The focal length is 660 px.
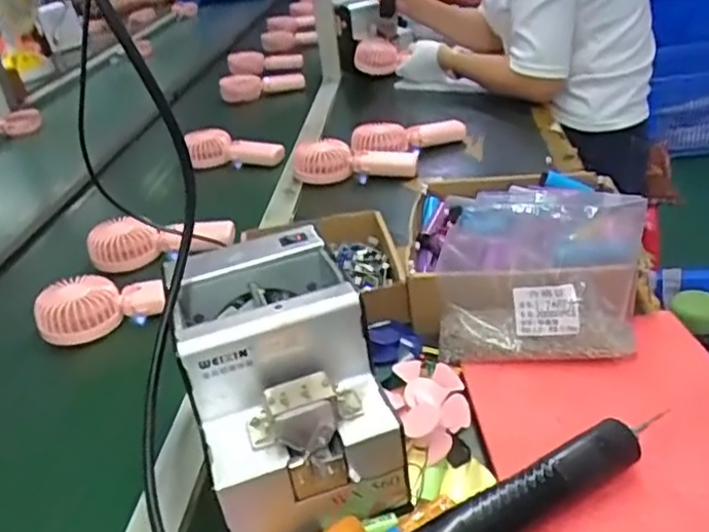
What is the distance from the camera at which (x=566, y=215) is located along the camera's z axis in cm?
52.6

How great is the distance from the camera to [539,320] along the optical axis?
539 mm

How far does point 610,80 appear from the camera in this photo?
106.2 centimetres

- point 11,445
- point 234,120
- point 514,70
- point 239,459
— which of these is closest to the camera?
point 239,459

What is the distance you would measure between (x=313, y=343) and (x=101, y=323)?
34.4 centimetres

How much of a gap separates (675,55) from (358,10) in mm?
985

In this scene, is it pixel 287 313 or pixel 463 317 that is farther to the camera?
pixel 463 317

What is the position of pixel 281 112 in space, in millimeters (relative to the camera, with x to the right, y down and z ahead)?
(-154, -322, 1392)

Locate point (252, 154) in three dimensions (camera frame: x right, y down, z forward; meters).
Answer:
(-0.164, -0.179, 1.066)

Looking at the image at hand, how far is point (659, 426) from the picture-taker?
1.501 feet

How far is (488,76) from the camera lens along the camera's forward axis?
1.143 metres

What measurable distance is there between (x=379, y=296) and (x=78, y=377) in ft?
1.124

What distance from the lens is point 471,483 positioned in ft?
1.551

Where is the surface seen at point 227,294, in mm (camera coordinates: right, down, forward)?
(-96, 21, 501)

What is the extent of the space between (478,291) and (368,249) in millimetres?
171

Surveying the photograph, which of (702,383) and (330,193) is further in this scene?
(330,193)

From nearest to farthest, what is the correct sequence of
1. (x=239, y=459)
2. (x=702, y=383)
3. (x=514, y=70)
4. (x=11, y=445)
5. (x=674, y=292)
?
(x=239, y=459), (x=702, y=383), (x=11, y=445), (x=674, y=292), (x=514, y=70)

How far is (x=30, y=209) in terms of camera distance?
1.409 meters

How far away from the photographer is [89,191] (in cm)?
115.1

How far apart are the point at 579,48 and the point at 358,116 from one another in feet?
1.398

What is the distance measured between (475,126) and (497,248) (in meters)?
0.537

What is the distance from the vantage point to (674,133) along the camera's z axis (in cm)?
193.6
